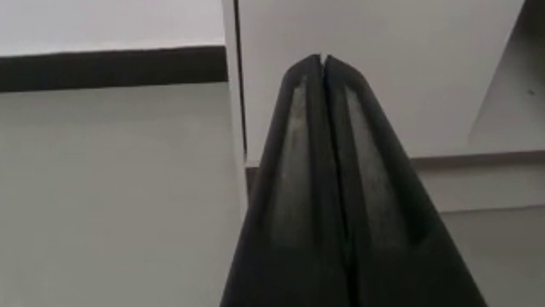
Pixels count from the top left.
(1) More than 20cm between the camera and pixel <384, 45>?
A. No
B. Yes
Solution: B. Yes
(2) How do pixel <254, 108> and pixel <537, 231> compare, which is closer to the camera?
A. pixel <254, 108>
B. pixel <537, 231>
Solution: A. pixel <254, 108>
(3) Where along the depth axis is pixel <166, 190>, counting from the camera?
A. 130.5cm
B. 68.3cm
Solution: B. 68.3cm
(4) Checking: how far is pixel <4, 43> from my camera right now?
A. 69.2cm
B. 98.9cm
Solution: A. 69.2cm
